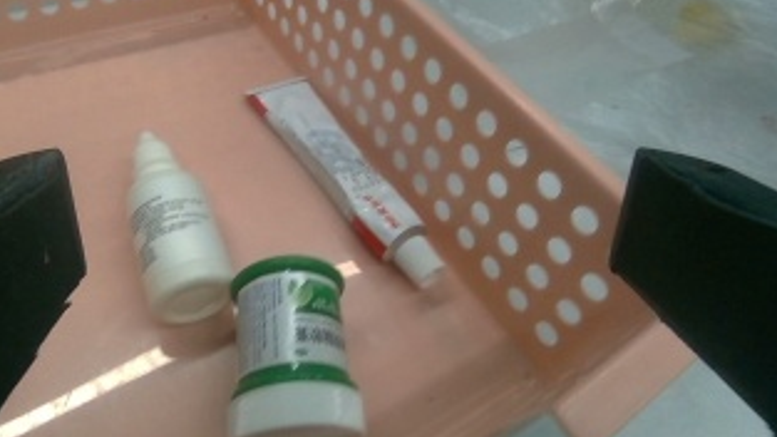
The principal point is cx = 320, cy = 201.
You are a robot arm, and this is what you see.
- Tell me the x, y and z of the green-and-white jar as seen from the camera, in cm, with x right, y down, z forward.
= [-0.8, 4.5, 15.6]
- Tell me the x, y and z of the white dropper bottle as seen from the camera, in cm, with x right, y down, z forward.
= [-5.2, 1.3, 18.4]
- Using the camera axes x right, y down, z forward, what are the x, y, z coordinates of the white tube in cm?
= [1.2, -1.0, 22.8]
